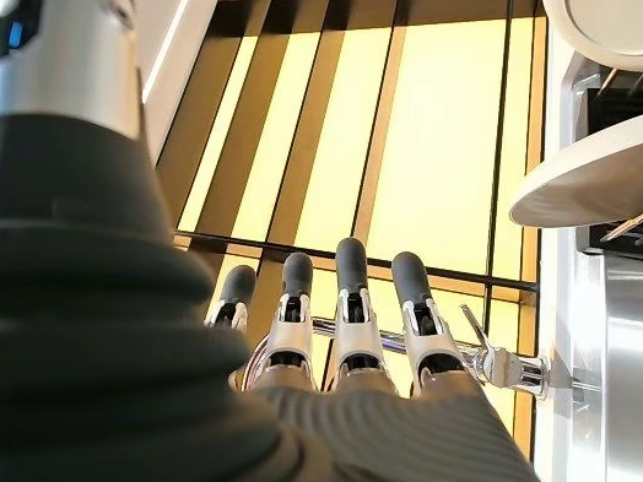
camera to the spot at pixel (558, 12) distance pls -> ~37.9 centimetres
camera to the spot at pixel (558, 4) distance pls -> ~37.2 centimetres
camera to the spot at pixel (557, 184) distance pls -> ~28.1 centimetres
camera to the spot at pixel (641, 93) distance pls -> ~45.8 centimetres
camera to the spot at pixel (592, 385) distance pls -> ~41.1 centimetres
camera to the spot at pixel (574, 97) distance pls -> ~52.2 centimetres
